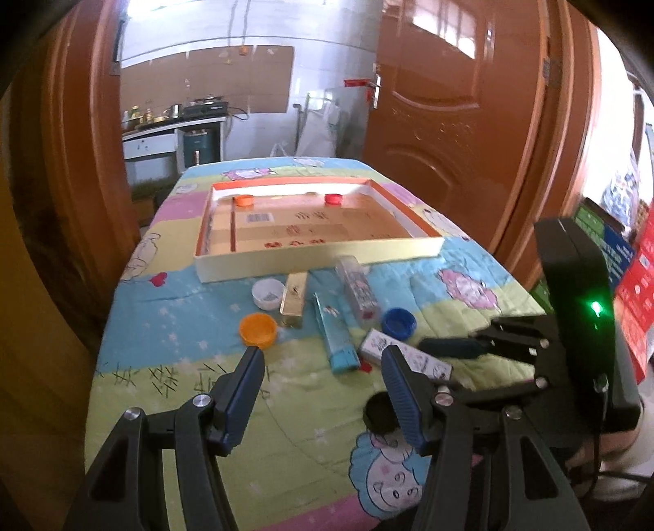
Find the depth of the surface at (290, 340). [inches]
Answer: about 7.8in
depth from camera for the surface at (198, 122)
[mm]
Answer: about 1196mm
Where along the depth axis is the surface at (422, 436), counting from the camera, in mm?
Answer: about 64mm
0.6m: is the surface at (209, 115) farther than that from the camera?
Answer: yep
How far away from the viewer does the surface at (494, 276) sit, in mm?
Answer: about 312mm
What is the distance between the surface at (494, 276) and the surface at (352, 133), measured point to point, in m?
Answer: about 1.621m
